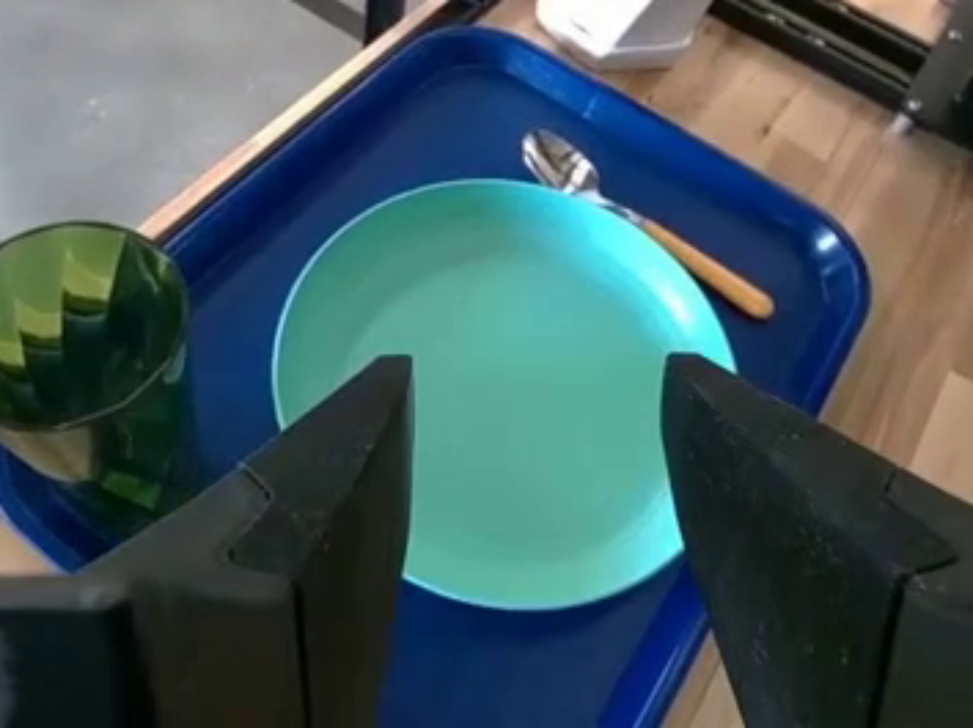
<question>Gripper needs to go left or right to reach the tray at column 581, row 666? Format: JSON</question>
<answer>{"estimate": "right"}</answer>
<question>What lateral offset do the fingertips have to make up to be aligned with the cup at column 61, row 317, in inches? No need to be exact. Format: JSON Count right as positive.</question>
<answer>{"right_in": -7}</answer>
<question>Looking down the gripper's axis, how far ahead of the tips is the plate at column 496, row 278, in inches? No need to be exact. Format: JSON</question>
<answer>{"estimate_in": 16}</answer>
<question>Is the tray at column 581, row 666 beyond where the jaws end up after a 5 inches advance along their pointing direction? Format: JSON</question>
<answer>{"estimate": true}</answer>
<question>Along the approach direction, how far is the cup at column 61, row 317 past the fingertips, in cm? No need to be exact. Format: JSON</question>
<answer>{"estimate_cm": 24}</answer>
